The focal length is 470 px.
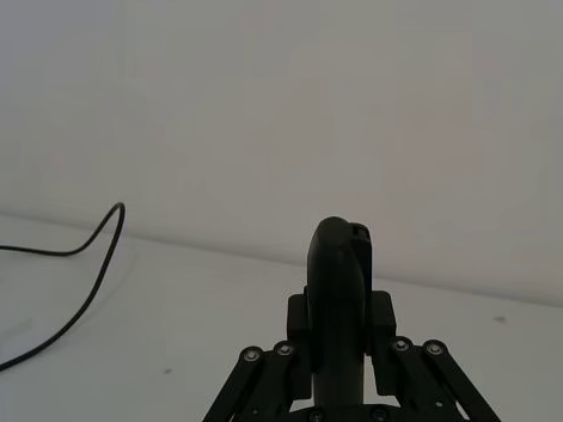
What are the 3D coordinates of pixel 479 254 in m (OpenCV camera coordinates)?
(0.195, 0.042, 0.447)

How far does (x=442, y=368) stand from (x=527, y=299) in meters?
0.377

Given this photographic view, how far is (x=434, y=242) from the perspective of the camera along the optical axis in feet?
1.499

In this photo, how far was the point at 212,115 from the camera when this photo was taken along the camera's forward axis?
1.559 ft

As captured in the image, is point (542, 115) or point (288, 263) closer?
point (542, 115)

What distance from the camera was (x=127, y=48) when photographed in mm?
472

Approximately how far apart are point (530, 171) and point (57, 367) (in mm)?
412

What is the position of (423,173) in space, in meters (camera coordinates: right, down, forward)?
(0.133, -0.035, 0.431)

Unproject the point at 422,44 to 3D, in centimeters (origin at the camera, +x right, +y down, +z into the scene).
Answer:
(11.8, -13.9, 38.2)

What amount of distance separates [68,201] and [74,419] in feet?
1.104

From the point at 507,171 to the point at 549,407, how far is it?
0.197m

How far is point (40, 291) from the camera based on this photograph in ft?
1.472

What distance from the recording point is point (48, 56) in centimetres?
50.6

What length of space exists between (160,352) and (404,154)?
26.8cm

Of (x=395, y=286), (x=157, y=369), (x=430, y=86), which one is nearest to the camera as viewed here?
(x=157, y=369)

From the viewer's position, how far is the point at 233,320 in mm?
398

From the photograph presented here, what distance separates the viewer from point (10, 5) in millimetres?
492

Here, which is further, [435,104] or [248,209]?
[248,209]

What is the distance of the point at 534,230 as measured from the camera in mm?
420

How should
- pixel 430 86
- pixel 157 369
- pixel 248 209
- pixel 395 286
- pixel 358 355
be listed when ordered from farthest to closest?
1. pixel 248 209
2. pixel 395 286
3. pixel 430 86
4. pixel 157 369
5. pixel 358 355

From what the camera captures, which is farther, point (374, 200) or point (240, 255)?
point (240, 255)

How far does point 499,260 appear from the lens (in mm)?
444

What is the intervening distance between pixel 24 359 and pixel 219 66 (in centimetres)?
29.2
